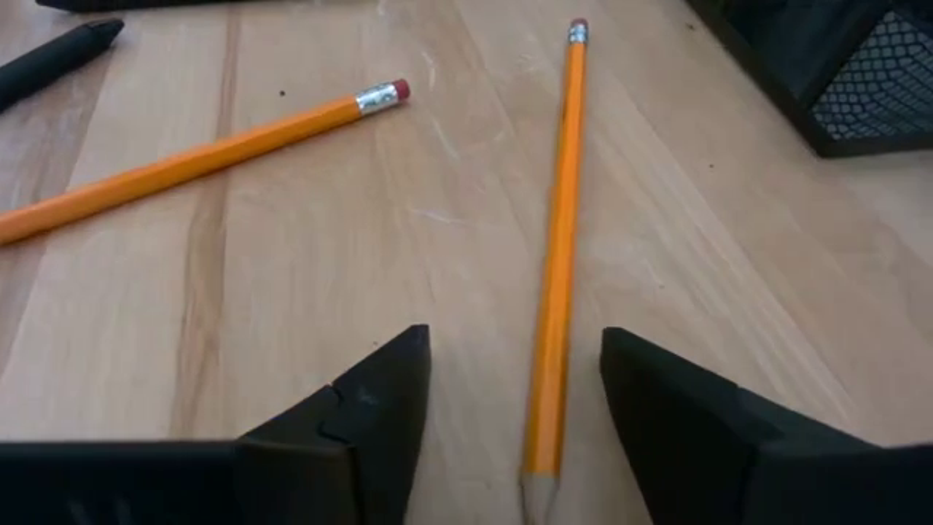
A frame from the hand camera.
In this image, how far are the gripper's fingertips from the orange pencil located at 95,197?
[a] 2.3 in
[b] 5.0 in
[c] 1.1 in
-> b
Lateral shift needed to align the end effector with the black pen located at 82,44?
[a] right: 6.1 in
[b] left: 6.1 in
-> b
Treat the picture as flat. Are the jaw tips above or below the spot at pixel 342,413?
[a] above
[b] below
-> a
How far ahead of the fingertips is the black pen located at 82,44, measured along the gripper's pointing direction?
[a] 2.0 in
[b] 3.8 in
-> b
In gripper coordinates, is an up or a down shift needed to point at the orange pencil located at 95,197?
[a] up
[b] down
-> a
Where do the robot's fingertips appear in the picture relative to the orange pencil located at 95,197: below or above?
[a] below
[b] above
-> a
